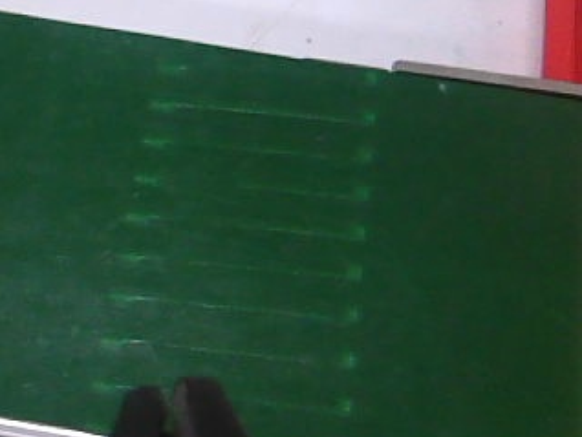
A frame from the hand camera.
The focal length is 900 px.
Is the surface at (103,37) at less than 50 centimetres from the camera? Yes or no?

yes

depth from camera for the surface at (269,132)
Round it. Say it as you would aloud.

thirty-two centimetres

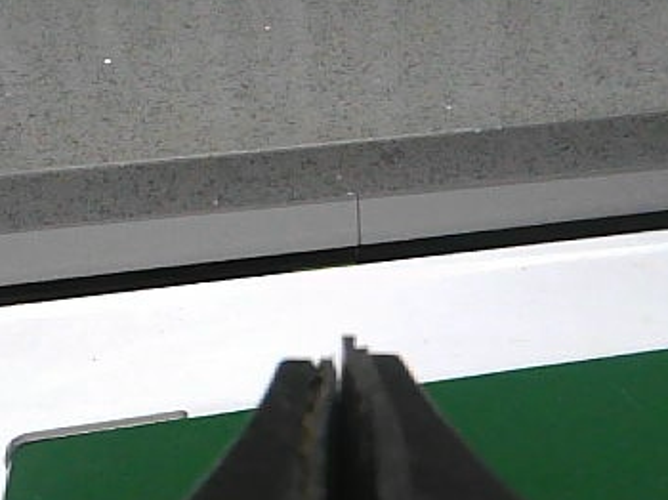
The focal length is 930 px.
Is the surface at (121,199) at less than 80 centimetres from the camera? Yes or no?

yes

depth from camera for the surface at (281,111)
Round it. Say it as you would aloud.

sixty centimetres

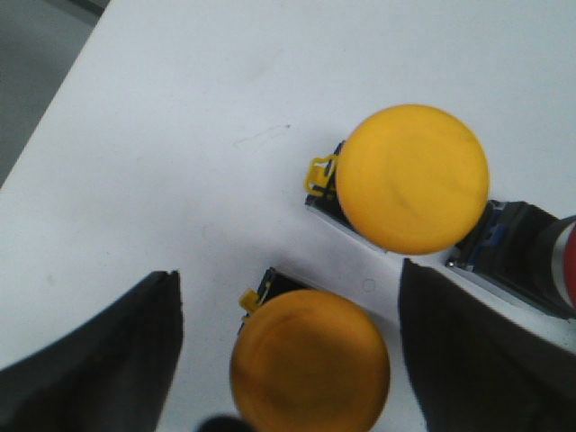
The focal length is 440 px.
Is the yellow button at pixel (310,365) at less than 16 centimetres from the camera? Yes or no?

yes

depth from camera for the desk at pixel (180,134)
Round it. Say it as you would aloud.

eighteen centimetres

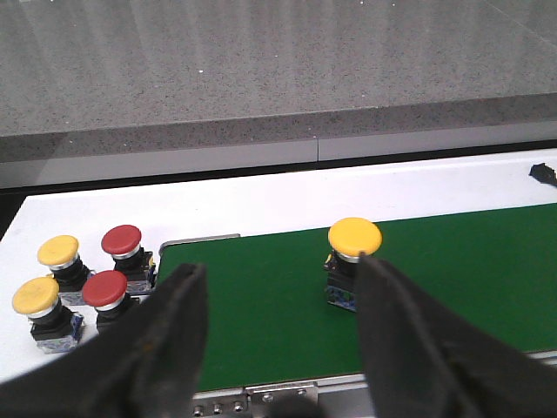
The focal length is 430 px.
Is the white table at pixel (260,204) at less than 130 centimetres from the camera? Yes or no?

yes

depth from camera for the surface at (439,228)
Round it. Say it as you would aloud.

forty-one centimetres

